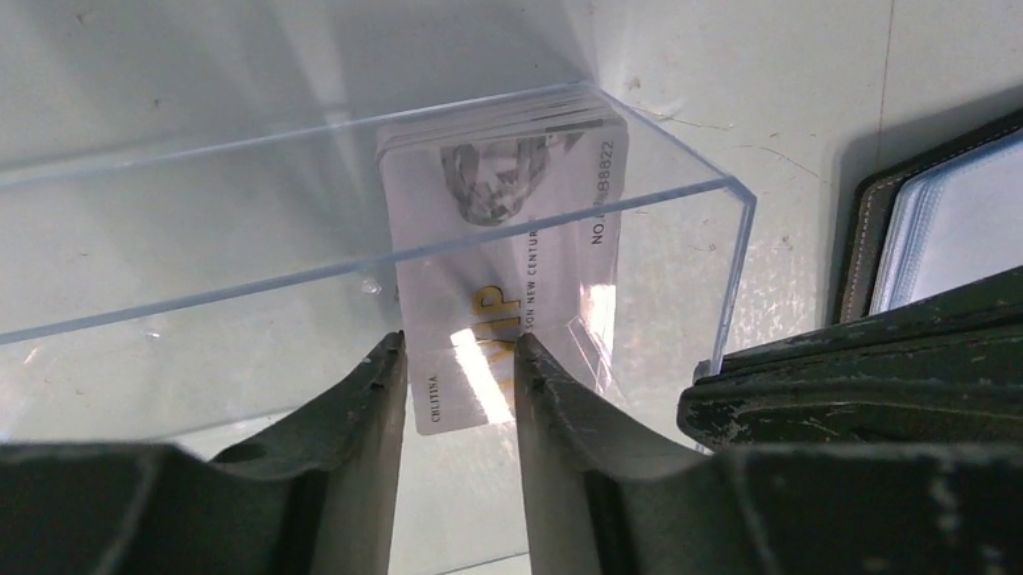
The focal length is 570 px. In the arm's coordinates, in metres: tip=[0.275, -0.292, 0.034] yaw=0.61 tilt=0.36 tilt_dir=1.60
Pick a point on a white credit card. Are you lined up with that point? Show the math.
White credit card: at (512, 286)
Where the gripper would land: (462, 347)
Error right in the image ≈ 0.012 m
Error up in the image ≈ 0.020 m
Image right, in the arm's axes = (cos(yaw), sin(yaw)) = (cos(0.61), sin(0.61)) = (0.820, 0.573)
Image up, in the arm's axes = (-sin(yaw), cos(yaw)) = (-0.573, 0.820)
Move = error right × image right + error up × image up = 0.012 × (0.820, 0.573) + 0.020 × (-0.573, 0.820) = (-0.002, 0.023) m
Goal = tip + move = (0.275, -0.292) + (-0.002, 0.023) = (0.273, -0.269) m
Length of the move = √((-0.002)² + 0.023²) = 0.023 m
Lined up (within 0.02 m)? 0.023 ≥ 0.02, so no
